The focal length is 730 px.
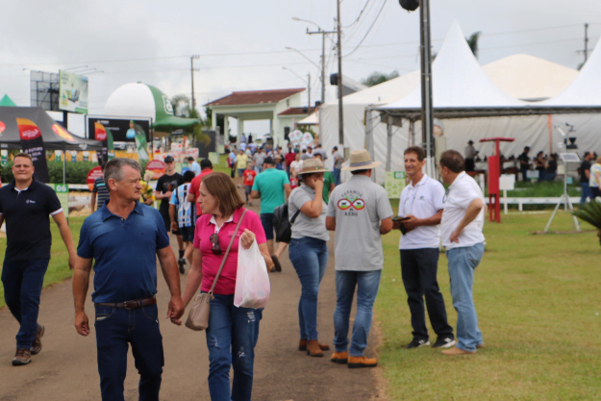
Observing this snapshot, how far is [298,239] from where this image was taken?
7168 mm

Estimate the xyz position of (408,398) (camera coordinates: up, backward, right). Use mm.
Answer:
(-1522, -5614, 827)

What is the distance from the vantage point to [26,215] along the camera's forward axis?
685cm

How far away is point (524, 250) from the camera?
50.5 ft

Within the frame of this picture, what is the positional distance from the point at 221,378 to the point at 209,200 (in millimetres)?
1144

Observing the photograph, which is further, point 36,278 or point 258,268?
point 36,278

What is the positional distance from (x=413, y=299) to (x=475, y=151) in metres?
26.8

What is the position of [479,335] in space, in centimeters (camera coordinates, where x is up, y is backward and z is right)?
(-131, -711, 174)

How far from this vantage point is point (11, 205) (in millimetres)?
6835

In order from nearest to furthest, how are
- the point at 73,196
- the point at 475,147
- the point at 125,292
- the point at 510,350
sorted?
the point at 125,292 < the point at 510,350 < the point at 73,196 < the point at 475,147

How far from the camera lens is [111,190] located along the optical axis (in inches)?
179

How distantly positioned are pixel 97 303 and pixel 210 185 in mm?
1032

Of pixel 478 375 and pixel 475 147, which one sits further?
pixel 475 147

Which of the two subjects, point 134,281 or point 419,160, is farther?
point 419,160

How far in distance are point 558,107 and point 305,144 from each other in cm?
1625

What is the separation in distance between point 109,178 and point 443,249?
12.2 metres

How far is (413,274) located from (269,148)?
46.2m

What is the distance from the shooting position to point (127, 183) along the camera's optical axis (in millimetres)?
4490

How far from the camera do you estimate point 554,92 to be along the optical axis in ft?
110

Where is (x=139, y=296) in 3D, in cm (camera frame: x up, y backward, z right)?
(-60, -452, -100)

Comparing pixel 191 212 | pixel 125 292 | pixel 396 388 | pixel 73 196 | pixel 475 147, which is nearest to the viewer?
pixel 125 292

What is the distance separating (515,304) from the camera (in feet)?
31.8

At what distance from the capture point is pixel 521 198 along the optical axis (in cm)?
2491
